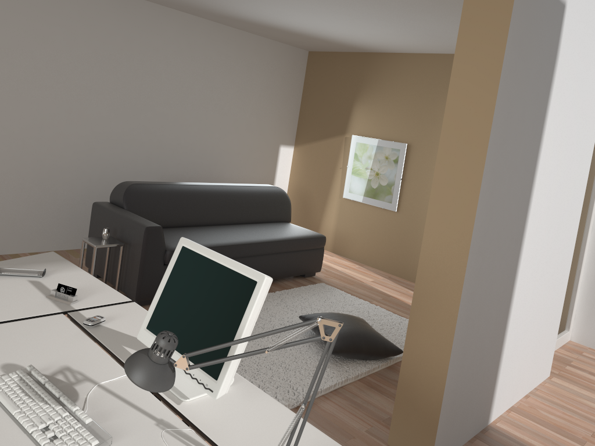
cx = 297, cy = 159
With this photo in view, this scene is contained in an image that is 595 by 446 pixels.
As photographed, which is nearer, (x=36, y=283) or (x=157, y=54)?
(x=36, y=283)

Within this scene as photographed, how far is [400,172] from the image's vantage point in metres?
6.02

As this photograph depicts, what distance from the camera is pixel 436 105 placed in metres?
5.79

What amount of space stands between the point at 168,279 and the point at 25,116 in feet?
11.7

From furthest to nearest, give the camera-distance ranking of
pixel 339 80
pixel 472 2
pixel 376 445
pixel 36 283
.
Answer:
pixel 339 80, pixel 376 445, pixel 472 2, pixel 36 283

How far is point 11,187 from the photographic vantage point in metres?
4.67

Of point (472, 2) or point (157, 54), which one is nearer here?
point (472, 2)

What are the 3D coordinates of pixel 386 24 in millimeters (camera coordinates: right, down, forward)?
(824, -1249, 4726)

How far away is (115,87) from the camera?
5.23 metres

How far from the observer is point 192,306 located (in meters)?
1.70

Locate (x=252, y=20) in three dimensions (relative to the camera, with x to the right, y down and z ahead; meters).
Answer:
(-0.49, -1.51, 5.53)

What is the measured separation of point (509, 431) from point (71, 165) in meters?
4.31

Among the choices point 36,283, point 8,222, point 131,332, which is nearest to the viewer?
point 131,332

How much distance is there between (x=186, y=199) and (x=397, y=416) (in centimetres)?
291

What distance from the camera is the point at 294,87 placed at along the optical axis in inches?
279

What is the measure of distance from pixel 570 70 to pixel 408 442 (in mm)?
2323

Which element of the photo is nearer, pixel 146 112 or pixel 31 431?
pixel 31 431

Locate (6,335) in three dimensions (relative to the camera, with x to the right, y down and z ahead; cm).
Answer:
(-104, 63, 183)

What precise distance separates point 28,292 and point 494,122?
7.37ft

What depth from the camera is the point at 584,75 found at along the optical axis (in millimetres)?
3319

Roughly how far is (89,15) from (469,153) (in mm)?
3990

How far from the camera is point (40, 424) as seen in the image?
135cm

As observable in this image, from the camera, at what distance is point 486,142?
2.42 meters
